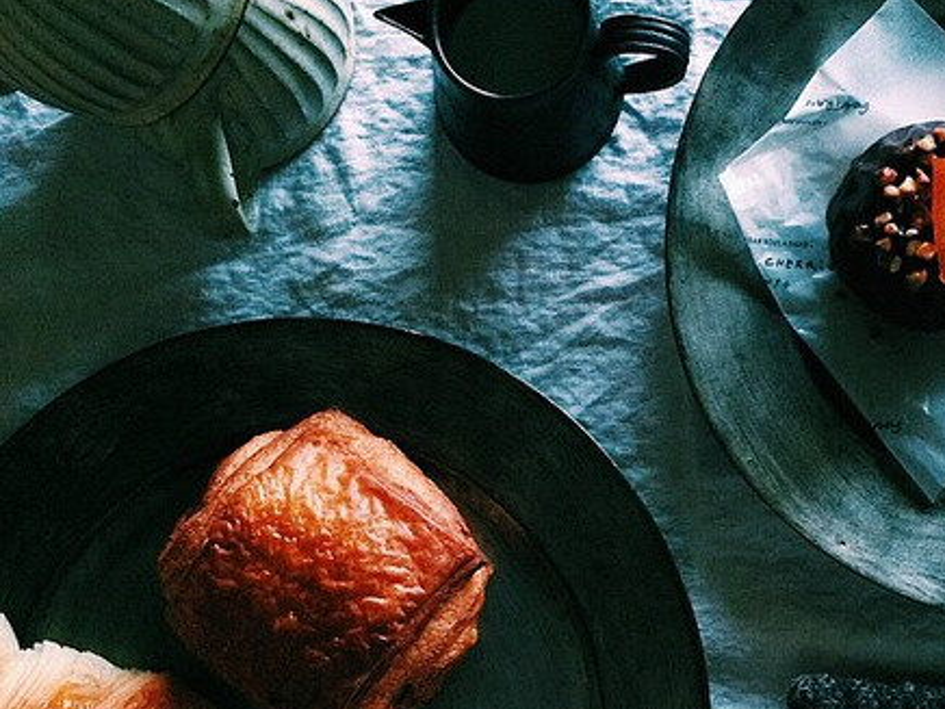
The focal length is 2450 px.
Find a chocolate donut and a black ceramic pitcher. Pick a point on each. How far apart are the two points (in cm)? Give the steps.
Chocolate donut: at (907, 226), depth ≈ 76.0 cm
Black ceramic pitcher: at (532, 59), depth ≈ 76.7 cm
Offset in the image plane ≈ 12.8 cm
Depth offset = 76.7 - 76.0 = 0.7 cm
Distance = √(offset in the image plane² + depth offset²) = √(12.8² + 0.7²) = 12.8 cm
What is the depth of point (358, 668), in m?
0.73
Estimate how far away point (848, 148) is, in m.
0.79
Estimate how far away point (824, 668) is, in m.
0.81
